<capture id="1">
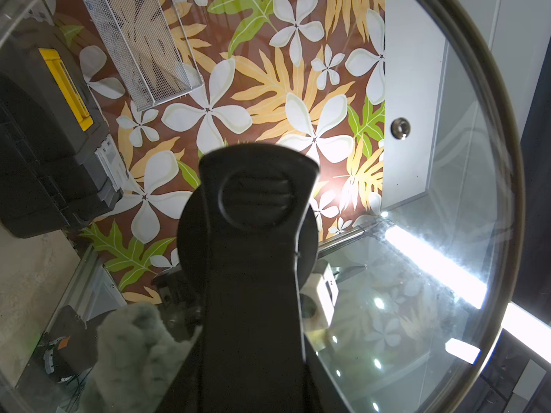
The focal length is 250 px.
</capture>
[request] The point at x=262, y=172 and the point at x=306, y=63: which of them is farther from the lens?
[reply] the point at x=306, y=63
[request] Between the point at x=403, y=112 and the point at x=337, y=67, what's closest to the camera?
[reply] the point at x=337, y=67
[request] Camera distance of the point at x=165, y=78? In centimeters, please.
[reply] roughly 56.2 cm
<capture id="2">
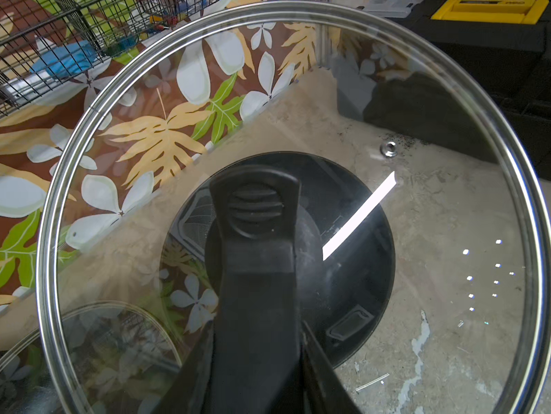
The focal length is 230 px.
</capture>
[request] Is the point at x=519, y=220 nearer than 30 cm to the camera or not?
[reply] yes
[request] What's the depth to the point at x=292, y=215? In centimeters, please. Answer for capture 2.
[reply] roughly 9.1 cm
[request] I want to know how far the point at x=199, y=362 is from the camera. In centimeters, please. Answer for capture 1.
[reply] roughly 7.3 cm
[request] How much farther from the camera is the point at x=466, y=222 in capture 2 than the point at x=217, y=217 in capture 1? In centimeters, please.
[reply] 29.4 cm
